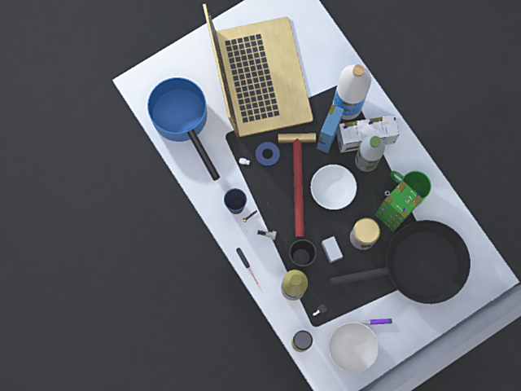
estimated depth of the box @ column 330, row 129 = 8 feet
the can @ column 365, row 234 depth (from camera) = 8 feet
the pot @ column 181, row 114 z distance from camera = 9 feet
closest between pixel column 225, row 3 and the block @ column 331, row 249 = the block @ column 331, row 249
